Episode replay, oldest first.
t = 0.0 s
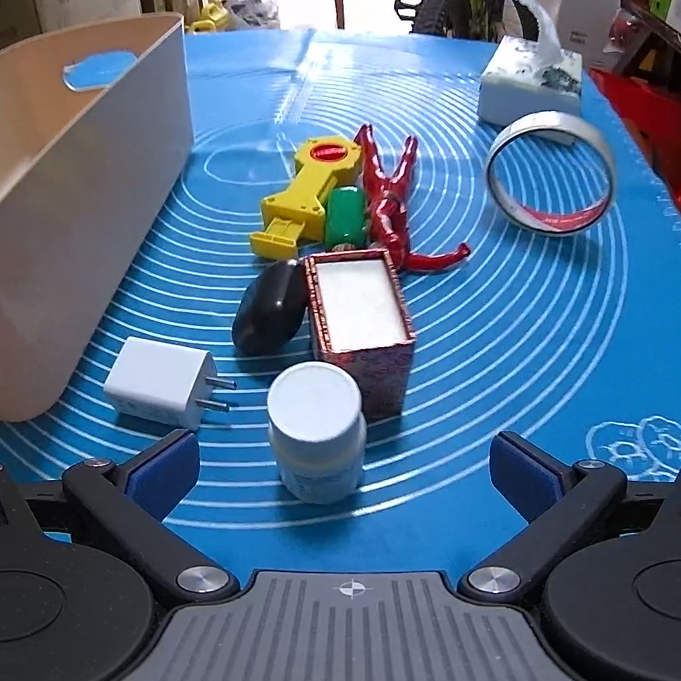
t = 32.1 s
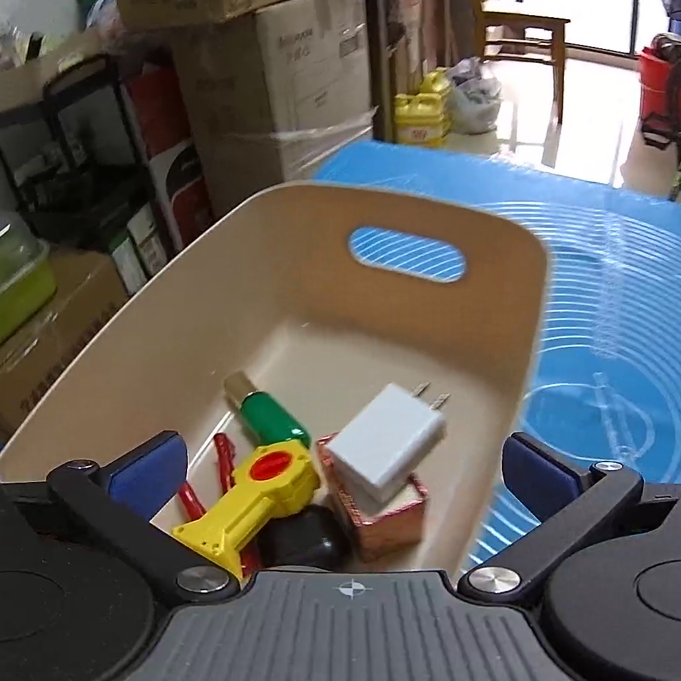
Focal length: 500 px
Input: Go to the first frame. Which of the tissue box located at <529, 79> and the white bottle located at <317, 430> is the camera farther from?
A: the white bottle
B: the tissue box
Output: B
